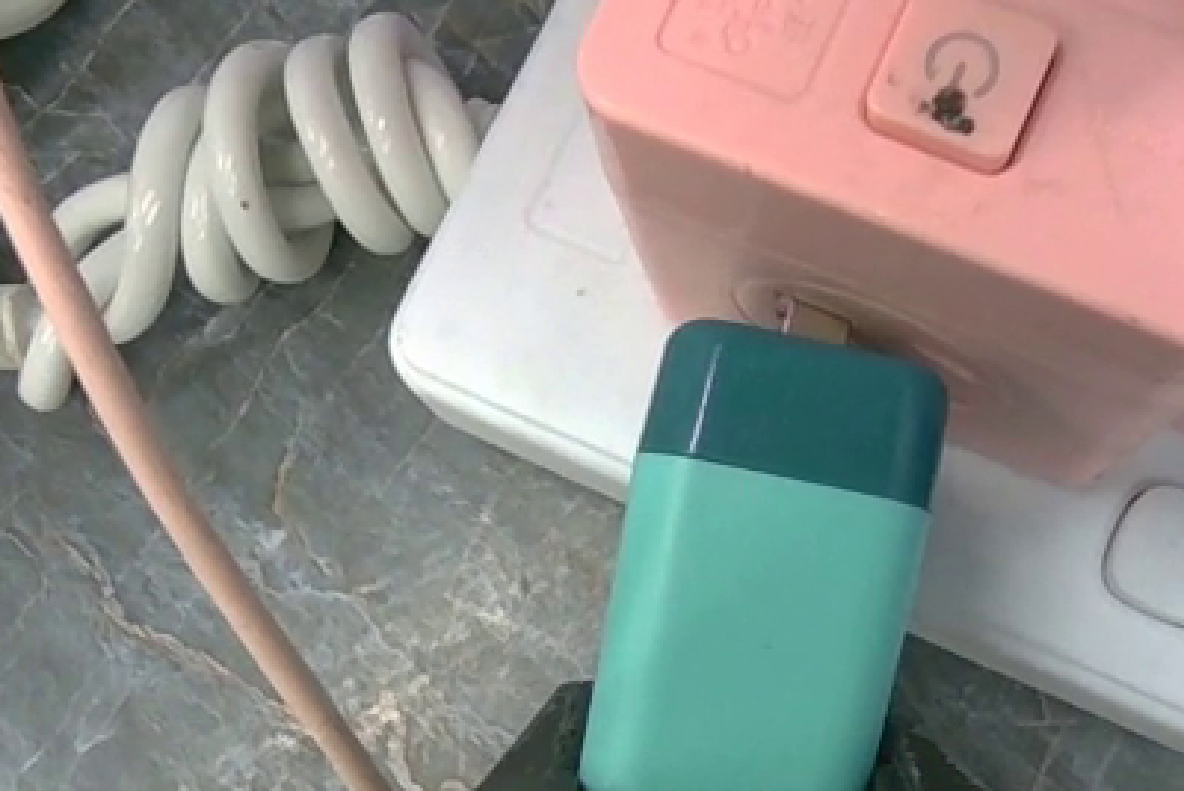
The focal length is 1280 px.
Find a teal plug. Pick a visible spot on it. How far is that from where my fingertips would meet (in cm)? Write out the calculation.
Where the fingertips would meet: at (734, 705), depth ≈ 15.0 cm
Teal plug: at (794, 436), depth ≈ 11.5 cm
Forward = object depth - fingertip depth = 11.5 - 15.0 = -3.5 cm
Right of the fingertips ≈ 0.6 cm
Down from the fingertips ≈ -2.8 cm
Distance = sqrt(forward^2 + right^2 + down^2) = sqrt((-3.5)^2 + 0.6^2 + (-2.8)^2) = 4.5 cm
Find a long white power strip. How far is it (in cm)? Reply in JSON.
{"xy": [1126, 588], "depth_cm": 15.1}
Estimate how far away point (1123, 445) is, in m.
0.127
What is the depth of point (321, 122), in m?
0.172
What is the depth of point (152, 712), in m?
0.191
